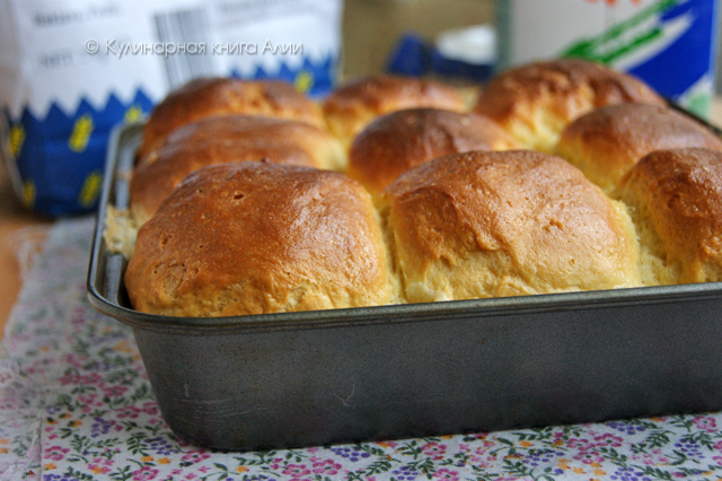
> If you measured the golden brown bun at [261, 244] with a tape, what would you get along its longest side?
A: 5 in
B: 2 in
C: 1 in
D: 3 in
D: 3 in
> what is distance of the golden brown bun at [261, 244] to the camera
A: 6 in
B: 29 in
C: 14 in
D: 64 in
C: 14 in
